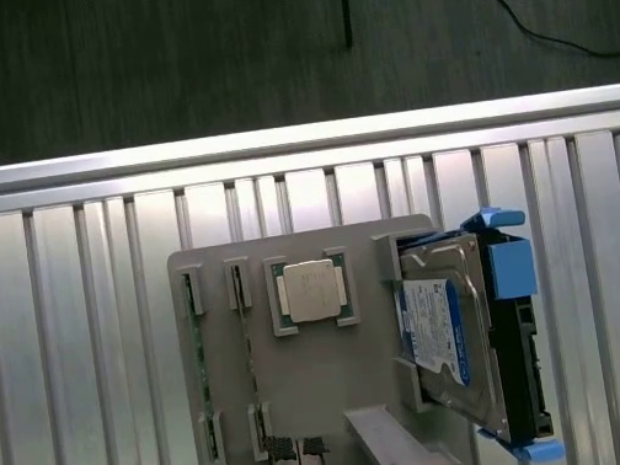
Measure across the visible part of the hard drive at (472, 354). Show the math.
Physical span ≈ 10.3 cm
Edge pixels: (459, 232), (481, 427)
Span in pixels = √((481 - 459)² + (427 - 232)²) = 196 px
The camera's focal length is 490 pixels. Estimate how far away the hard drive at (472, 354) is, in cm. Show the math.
Distance = focal length · physical span / span in pixels = 490 · 10.3 / 196 = 25.8 cm
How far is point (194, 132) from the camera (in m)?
1.22
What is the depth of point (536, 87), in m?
1.27
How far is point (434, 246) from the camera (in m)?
0.28
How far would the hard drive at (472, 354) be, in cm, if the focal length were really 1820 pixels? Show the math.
Distance = focal length · physical span / span in pixels = 1820 · 10.3 / 196 = 95.6 cm
